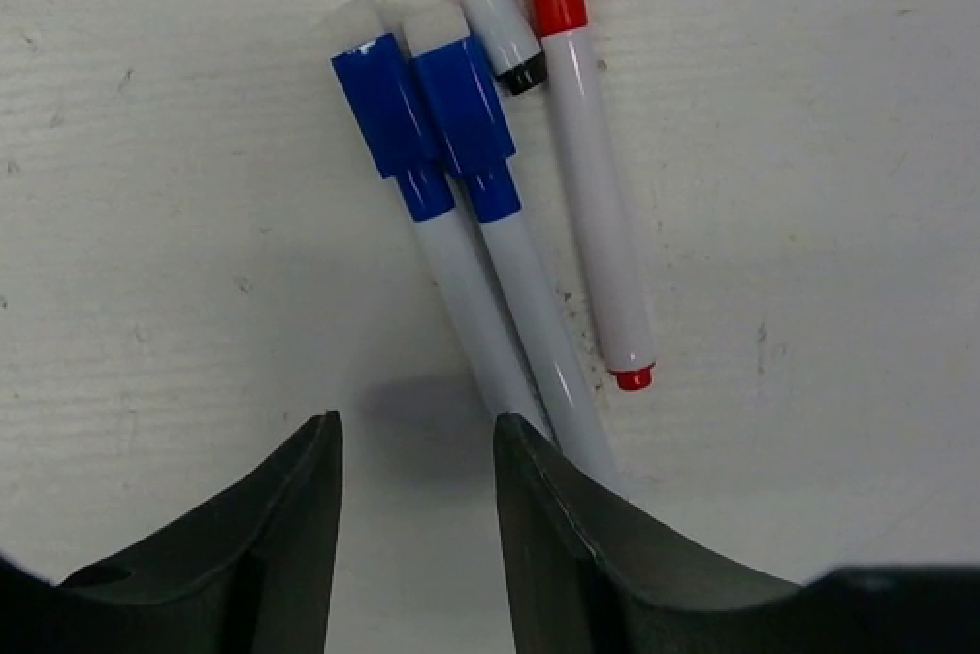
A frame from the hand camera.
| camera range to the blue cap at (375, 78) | 13 cm |
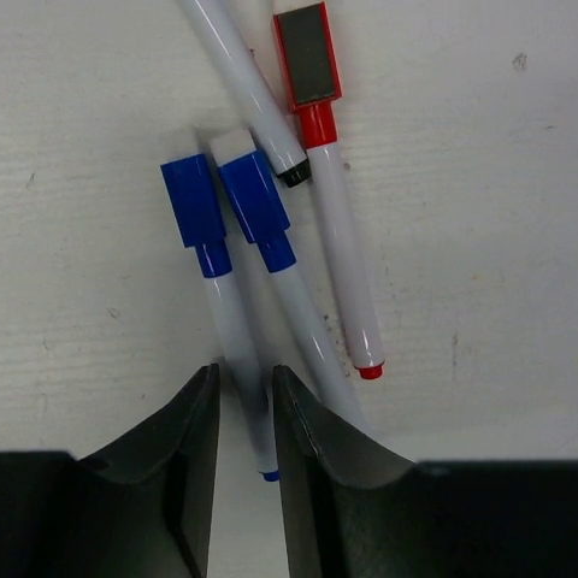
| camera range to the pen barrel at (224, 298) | 14 cm |
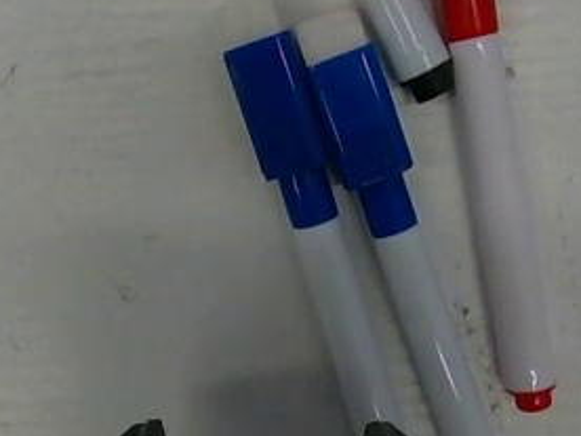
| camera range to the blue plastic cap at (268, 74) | 14 cm |
